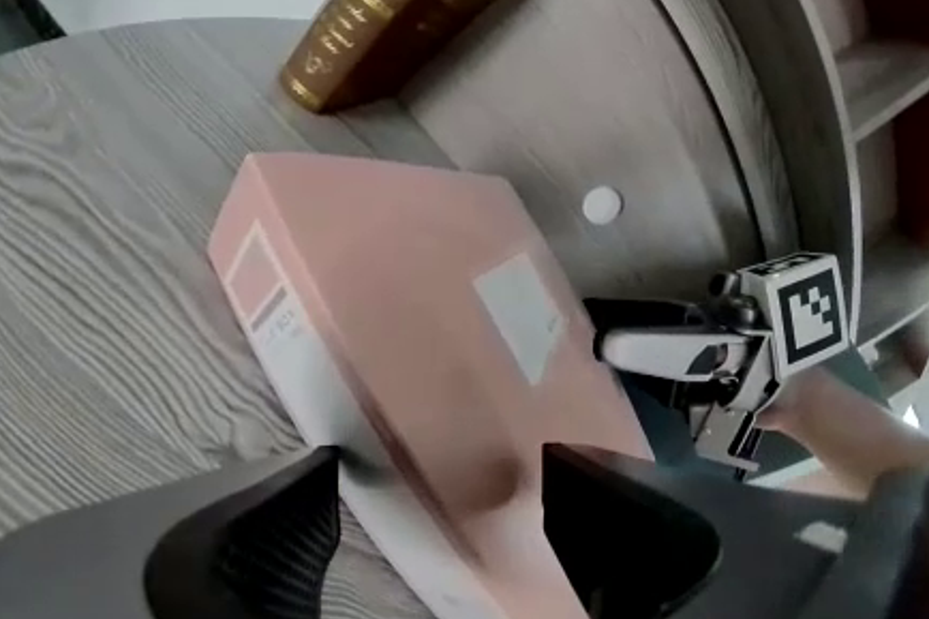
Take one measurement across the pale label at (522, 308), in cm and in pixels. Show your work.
True span ~ 5.7 cm
Edges: (499, 266), (551, 359)
Span in the image = sqrt((551 - 499)**2 + (359 - 266)**2) = 107 px
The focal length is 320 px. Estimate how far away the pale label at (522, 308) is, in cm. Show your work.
Depth = focal length * true span / span in the image = 320 * 5.7 / 107 = 17.0 cm
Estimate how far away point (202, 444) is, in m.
0.089
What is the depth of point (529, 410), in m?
0.137
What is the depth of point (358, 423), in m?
0.090
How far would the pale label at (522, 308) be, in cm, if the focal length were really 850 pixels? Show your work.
Depth = focal length * true span / span in the image = 850 * 5.7 / 107 = 45.3 cm
